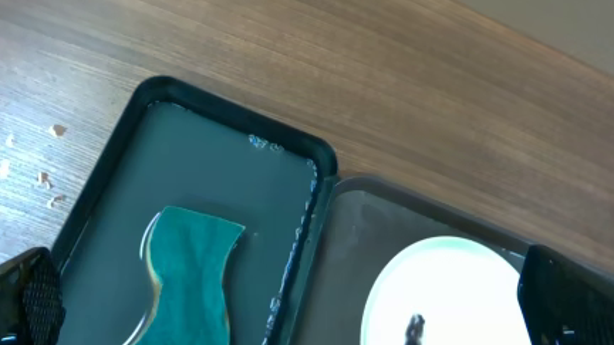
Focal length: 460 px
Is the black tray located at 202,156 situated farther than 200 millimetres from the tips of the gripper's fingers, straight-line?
yes
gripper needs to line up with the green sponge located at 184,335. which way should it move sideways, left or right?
left
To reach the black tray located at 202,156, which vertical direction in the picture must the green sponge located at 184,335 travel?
up
